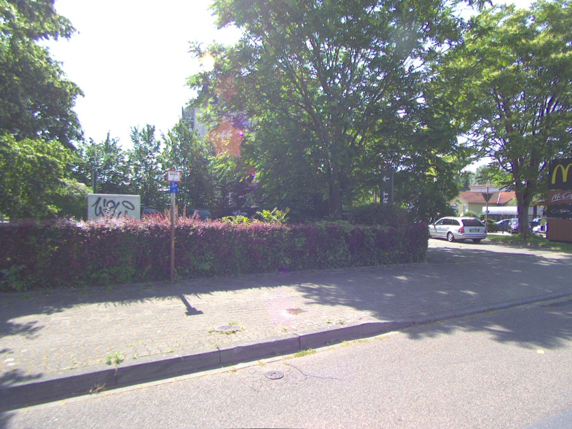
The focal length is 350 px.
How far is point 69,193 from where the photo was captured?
35.0 feet

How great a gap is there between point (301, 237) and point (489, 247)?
1179cm

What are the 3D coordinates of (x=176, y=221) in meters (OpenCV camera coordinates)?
(-2.13, 0.13, 6.73)

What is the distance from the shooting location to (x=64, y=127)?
18738mm

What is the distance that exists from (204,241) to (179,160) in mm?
21035

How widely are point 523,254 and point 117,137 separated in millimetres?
28403

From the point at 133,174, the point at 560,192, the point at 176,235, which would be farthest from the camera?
the point at 133,174

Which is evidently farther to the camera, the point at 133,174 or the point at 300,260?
the point at 133,174

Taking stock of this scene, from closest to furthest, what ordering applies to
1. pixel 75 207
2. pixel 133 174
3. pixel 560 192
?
pixel 75 207 < pixel 560 192 < pixel 133 174

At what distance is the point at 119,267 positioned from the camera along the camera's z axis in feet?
19.9

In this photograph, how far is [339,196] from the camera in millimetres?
14142

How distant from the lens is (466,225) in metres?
20.0

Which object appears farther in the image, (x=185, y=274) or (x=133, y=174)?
(x=133, y=174)

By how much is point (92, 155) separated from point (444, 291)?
27679mm

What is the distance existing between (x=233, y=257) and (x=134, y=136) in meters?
24.0

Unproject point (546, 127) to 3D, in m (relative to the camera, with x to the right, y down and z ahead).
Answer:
(13.98, -4.50, 19.83)

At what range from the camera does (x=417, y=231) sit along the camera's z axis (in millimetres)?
10762

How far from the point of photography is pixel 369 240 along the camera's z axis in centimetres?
951

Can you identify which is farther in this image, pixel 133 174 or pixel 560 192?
pixel 133 174

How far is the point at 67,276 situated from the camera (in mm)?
5628

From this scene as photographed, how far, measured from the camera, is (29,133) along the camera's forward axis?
660 cm

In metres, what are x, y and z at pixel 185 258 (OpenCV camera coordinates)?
(-1.97, 0.82, 6.75)

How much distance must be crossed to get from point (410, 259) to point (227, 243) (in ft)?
19.8
